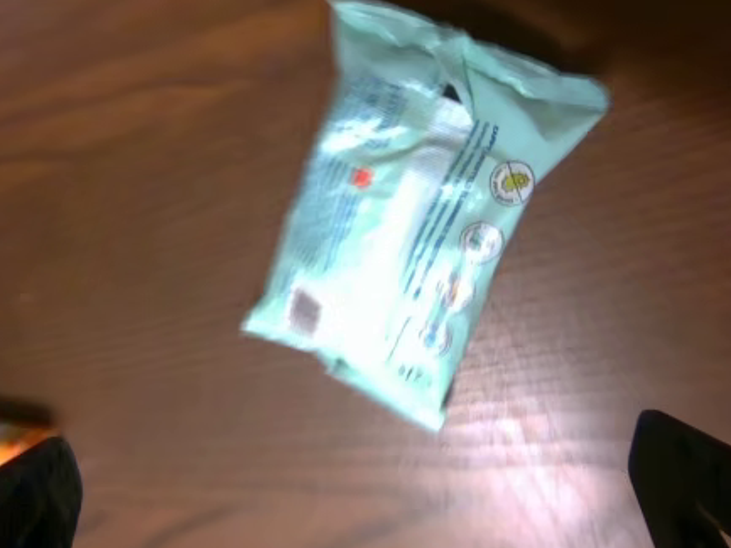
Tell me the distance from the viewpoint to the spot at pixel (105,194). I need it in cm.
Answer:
23.6 centimeters.
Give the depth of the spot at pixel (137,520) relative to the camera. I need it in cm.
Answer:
28.6 centimeters.
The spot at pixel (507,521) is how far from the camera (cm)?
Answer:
21.8 centimeters.
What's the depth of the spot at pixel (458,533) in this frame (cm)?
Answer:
22.6 centimeters.
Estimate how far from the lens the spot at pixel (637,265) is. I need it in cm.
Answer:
17.9 centimeters.
